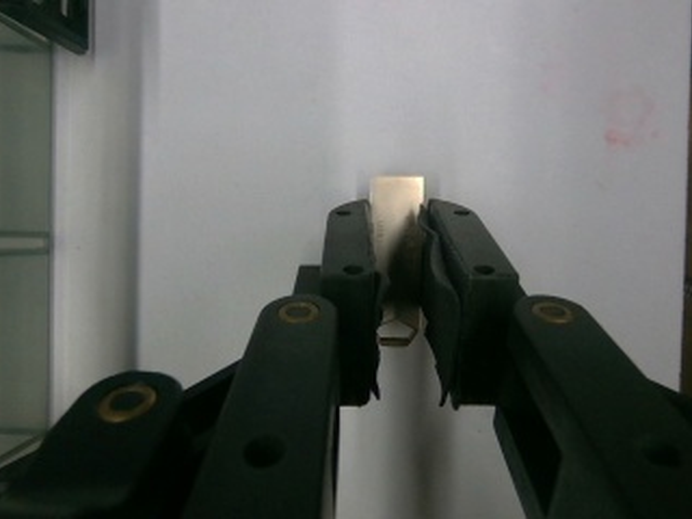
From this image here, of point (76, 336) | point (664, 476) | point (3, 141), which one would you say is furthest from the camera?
point (76, 336)

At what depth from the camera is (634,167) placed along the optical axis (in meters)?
0.109

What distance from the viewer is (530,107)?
0.361ft

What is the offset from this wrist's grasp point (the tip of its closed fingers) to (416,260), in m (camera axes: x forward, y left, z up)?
(-0.016, 0.000, 0.006)

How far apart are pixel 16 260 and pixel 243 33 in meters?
0.073

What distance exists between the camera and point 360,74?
0.112 meters

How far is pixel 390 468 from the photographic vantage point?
0.114 m

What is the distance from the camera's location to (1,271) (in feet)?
0.325

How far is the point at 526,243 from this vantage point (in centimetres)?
11.1

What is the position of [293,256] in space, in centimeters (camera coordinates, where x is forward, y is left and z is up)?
(11.5, 1.3, 0.1)

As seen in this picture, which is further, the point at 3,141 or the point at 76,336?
the point at 76,336

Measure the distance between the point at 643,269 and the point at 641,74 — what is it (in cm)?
4.6

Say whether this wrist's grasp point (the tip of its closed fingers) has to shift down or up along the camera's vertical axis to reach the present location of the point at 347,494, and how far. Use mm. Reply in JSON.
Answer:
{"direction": "down", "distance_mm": 52}

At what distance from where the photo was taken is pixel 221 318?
0.382ft

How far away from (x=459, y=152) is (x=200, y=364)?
82mm

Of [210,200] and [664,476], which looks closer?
[664,476]

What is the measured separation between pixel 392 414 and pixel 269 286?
1.71 inches

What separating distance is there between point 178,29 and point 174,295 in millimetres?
65

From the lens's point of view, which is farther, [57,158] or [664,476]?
[57,158]

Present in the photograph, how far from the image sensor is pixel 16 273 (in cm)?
10.4

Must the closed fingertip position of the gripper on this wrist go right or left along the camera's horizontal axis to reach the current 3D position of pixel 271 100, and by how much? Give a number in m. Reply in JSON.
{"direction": "left", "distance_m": 0.033}

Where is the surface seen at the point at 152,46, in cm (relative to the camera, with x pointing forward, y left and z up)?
(11.5, 4.7, 5.2)

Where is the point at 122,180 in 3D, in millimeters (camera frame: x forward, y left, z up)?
(117, 55, 19)

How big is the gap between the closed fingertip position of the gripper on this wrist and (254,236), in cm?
3.9

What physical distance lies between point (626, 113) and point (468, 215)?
5.1 cm

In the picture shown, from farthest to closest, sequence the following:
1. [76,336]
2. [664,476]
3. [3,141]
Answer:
[76,336], [3,141], [664,476]

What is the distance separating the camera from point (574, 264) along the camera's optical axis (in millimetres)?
110
